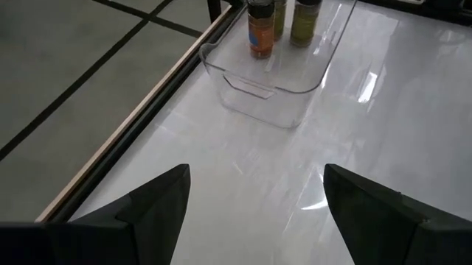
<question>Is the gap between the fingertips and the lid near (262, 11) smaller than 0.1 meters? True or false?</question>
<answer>False</answer>
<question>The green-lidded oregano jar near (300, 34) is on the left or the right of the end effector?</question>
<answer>Right</answer>
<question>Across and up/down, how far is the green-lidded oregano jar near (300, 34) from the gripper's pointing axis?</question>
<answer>0.105 meters to the right, 0.080 meters up</answer>
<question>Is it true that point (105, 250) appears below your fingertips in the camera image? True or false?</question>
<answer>True</answer>
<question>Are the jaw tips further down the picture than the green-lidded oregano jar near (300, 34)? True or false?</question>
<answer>True</answer>
